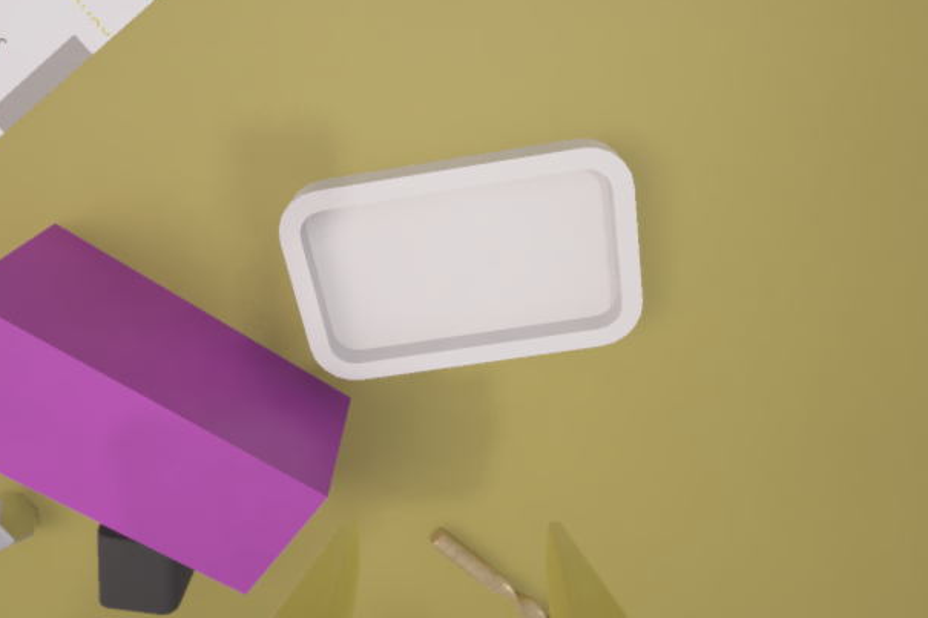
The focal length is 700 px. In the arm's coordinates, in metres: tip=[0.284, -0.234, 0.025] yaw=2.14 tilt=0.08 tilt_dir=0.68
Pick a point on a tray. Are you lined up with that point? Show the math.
Tray: at (467, 259)
Going straight down, the gripper lands at: (453, 282)
Gap right in the picture ≈ 0.005 m
Gap up in the picture ≈ 0.009 m
Picture right, in the arm's axes = (cos(yaw), sin(yaw)) = (cos(2.14), sin(2.14)) = (-0.539, 0.842)
Picture up, in the arm's axes = (-sin(yaw), cos(yaw)) = (-0.842, -0.539)
Move = gap right × picture right + gap up × picture up = 0.005 × (-0.539, 0.842) + 0.009 × (-0.842, -0.539) = (-0.010, -0.001) m
Target = tip + move = (0.284, -0.234) + (-0.010, -0.001) = (0.274, -0.235) m
Distance to move = √((-0.010)² + (-0.001)²) = 0.010 m
Lined up (within 0.02 m)? 0.010 < 0.02, so yes
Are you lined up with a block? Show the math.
Block: at (141, 408)
Going straight down, the gripper lands at: (453, 282)
Gap right in the picture ≈ -0.093 m
Gap up in the picture ≈ -0.019 m
Picture right, in the arm's axes = (cos(yaw), sin(yaw)) = (cos(2.14), sin(2.14)) = (-0.539, 0.842)
Picture up, in the arm's axes = (-sin(yaw), cos(yaw)) = (-0.842, -0.539)
Move = gap right × picture right + gap up × picture up = -0.093 × (-0.539, 0.842) + (-0.019) × (-0.842, -0.539) = (0.066, -0.068) m
Target = tip + move = (0.284, -0.234) + (0.066, -0.068) = (0.350, -0.302) m
Distance to move = √(0.066² + (-0.068)²) = 0.095 m
Lined up (within 0.02 m)? 0.095 ≥ 0.02, so no
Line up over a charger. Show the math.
Charger: at (138, 575)
Going straight down, the gripper lands at: (453, 282)
Gap right in the picture ≈ -0.117 m
Gap up in the picture ≈ -0.108 m
Picture right, in the arm's axes = (cos(yaw), sin(yaw)) = (cos(2.14), sin(2.14)) = (-0.539, 0.842)
Picture up, in the arm's axes = (-sin(yaw), cos(yaw)) = (-0.842, -0.539)
Move = gap right × picture right + gap up × picture up = -0.117 × (-0.539, 0.842) + (-0.108) × (-0.842, -0.539) = (0.154, -0.040) m
Target = tip + move = (0.284, -0.234) + (0.154, -0.040) = (0.438, -0.274) m
Distance to move = √(0.154² + (-0.040)²) = 0.159 m
Lined up to begin with (within 0.02 m)? 0.159 ≥ 0.02, so no
